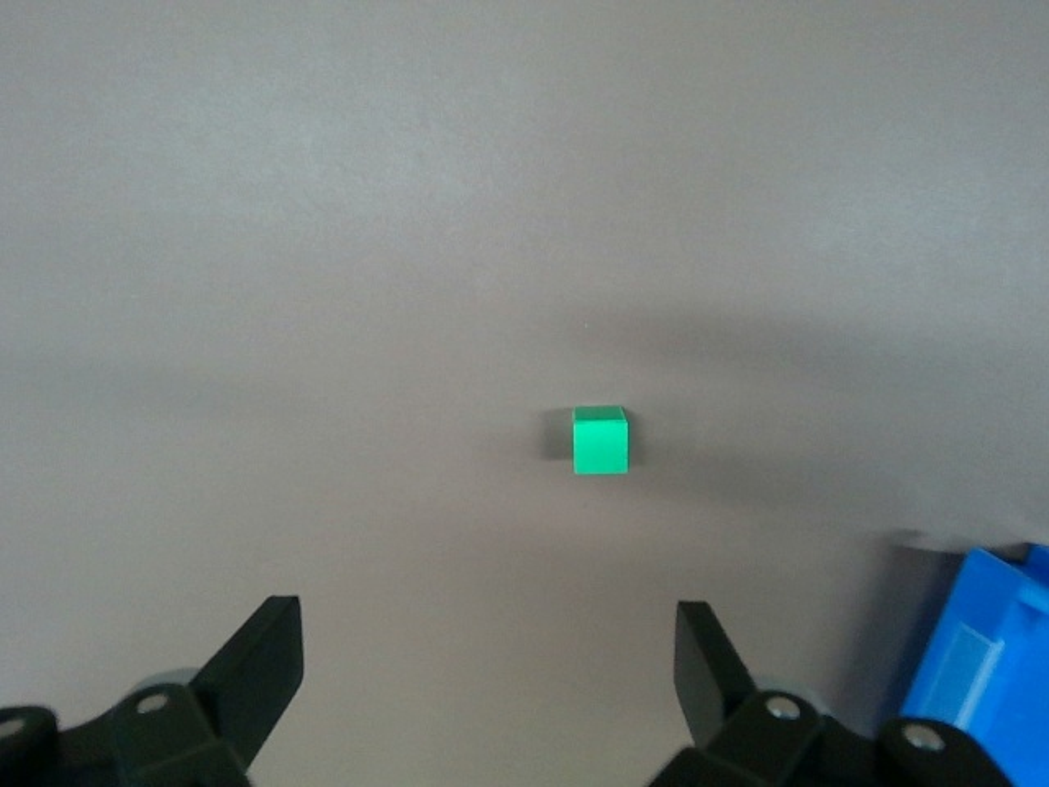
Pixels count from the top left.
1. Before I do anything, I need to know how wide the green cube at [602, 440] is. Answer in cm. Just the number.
3.6
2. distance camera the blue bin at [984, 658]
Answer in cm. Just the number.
39.7
